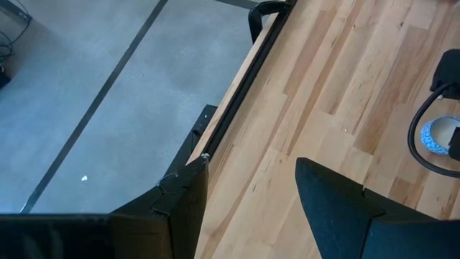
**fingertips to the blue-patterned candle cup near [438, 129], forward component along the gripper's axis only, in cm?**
~26.9 centimeters

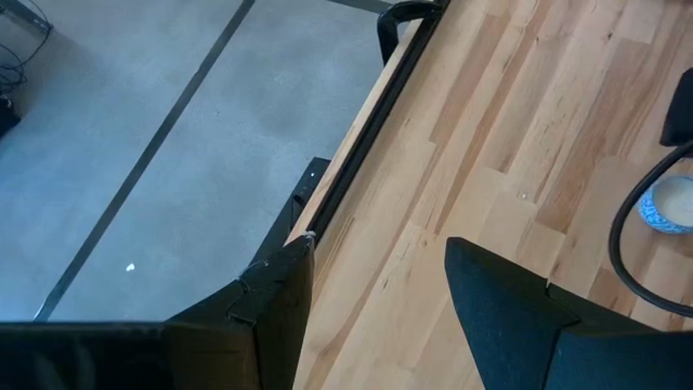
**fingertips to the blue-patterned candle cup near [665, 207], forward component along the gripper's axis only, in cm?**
~25.9 centimeters

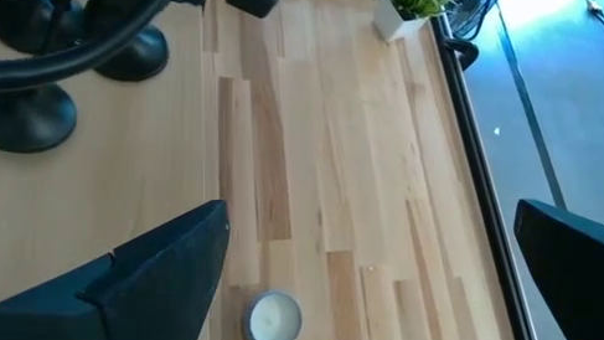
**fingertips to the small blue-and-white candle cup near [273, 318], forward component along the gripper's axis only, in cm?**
~25.0 centimeters

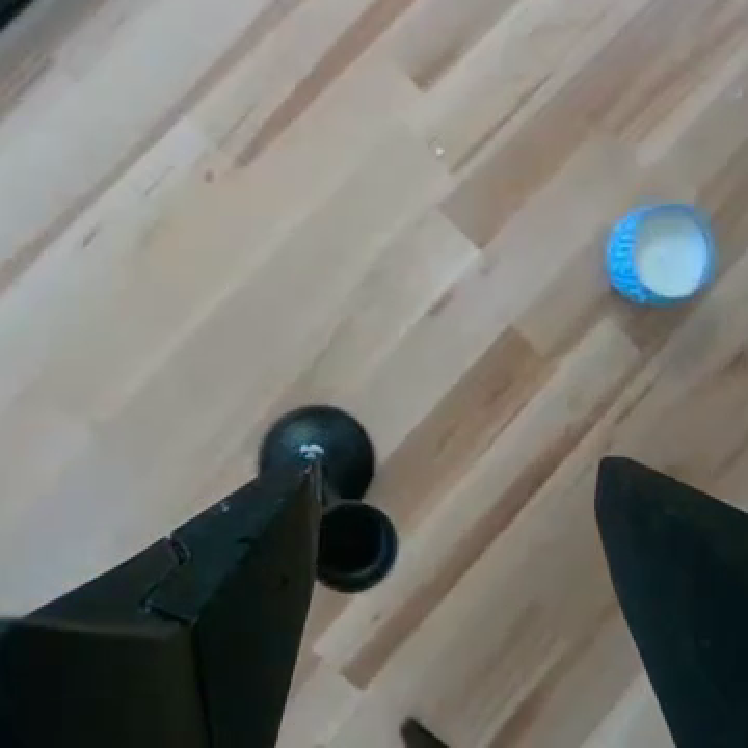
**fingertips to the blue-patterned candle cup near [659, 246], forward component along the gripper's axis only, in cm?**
~32.1 centimeters

